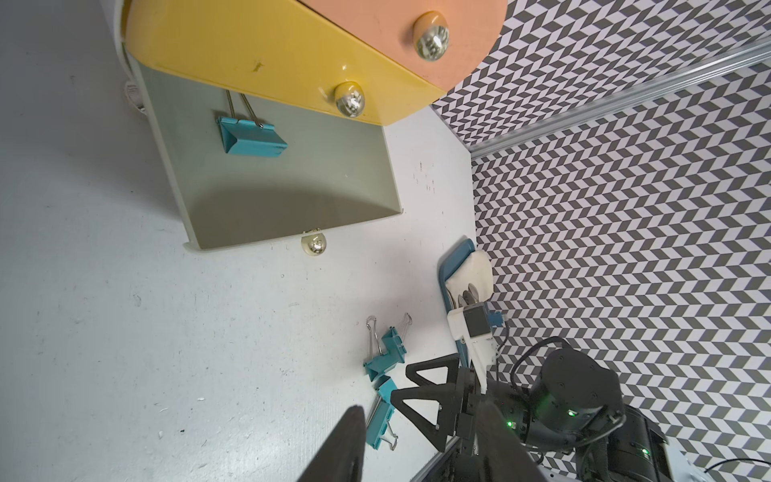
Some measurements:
For the tool tip to get to the yellow drawer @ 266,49, move it 78 mm to the left, 118 mm up and 119 mm forward.
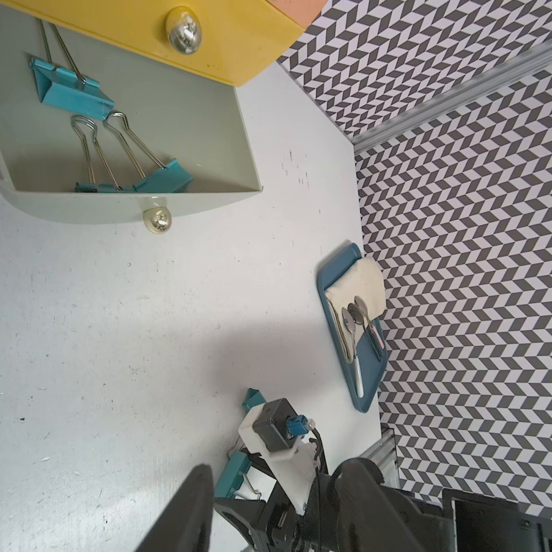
For the tool tip to get to the teal binder clip @ 69,90, move it 155 mm to the left, 114 mm up and 229 mm forward.
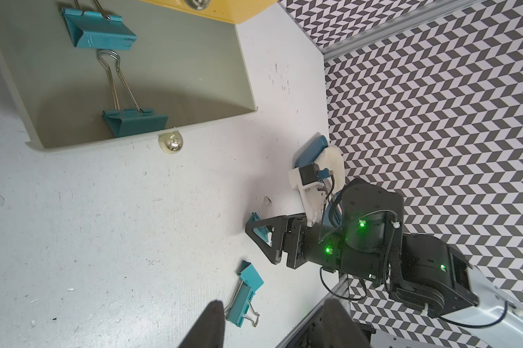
For the tool tip to get to the teal binder clip @ 98,30, move it 150 mm to the left, 98 mm up and 185 mm forward.
